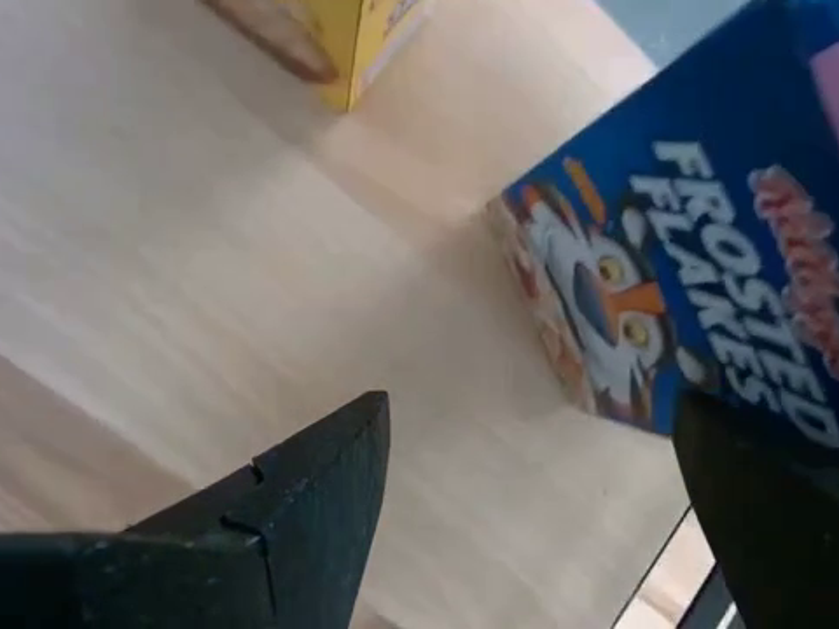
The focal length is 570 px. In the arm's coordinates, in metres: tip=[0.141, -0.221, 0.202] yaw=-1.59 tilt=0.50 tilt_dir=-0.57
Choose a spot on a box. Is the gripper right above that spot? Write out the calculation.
Box: at (766, 259)
Where the gripper would land: (459, 389)
Offset right in the picture ≈ 0.018 m
Offset up in the picture ≈ 0.024 m
Picture right, in the arm's axes = (cos(yaw), sin(yaw)) = (cos(-1.59), sin(-1.59)) = (-0.019, -1.000)
Picture up, in the arm's axes = (-sin(yaw), cos(yaw)) = (1.000, -0.019)
Move = offset right · picture right + offset up · picture up = 0.018 · (-0.019, -1.000) + 0.024 · (1.000, -0.019) = (0.024, -0.018) m
Goal = tip + move = (0.141, -0.221) + (0.024, -0.018) = (0.165, -0.239) m
Length of the move = √(0.024² + (-0.018)²) = 0.030 m
Lined up (within 0.02 m)? 0.030 ≥ 0.02, so no
